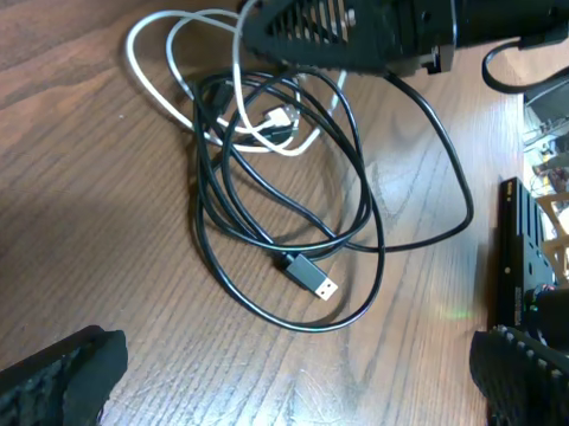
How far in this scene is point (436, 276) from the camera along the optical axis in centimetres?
34.1

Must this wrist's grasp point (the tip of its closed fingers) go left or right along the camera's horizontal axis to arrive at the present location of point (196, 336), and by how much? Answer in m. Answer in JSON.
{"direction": "left", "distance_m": 0.047}

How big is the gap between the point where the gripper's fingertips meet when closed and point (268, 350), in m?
0.128

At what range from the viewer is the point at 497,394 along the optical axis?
0.269ft

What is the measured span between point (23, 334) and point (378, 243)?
22.0 centimetres

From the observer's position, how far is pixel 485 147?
1.675 feet

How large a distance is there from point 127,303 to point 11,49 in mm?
131

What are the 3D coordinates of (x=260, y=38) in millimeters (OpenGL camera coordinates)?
(-12, 91, -200)

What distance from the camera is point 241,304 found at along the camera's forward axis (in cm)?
21.4

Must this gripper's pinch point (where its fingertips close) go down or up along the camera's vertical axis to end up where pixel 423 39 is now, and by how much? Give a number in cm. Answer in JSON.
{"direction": "up", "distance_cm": 10.6}

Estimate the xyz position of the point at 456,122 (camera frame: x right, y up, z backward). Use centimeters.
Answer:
(21.9, 11.5, -47.6)

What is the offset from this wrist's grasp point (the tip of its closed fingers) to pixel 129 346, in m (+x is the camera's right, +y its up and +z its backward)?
(-0.072, -0.026, -0.079)

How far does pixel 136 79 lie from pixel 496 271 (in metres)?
0.400

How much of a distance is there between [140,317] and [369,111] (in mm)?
270

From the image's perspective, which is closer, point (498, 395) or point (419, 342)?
point (498, 395)

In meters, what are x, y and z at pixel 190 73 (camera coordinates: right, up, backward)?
(-0.059, 0.087, -0.243)

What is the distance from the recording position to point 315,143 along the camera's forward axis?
295 millimetres

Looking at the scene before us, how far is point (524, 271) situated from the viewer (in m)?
0.393

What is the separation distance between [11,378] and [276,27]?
0.184m

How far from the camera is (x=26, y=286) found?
0.158 meters

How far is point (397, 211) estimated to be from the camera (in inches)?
13.14

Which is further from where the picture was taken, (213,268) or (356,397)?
(356,397)

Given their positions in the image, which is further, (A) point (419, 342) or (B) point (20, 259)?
(A) point (419, 342)

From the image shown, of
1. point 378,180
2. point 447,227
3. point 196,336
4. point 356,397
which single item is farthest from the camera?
point 447,227

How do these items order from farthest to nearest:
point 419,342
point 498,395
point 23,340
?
point 419,342 → point 23,340 → point 498,395

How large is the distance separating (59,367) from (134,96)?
174 mm

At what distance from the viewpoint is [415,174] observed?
37.2 cm
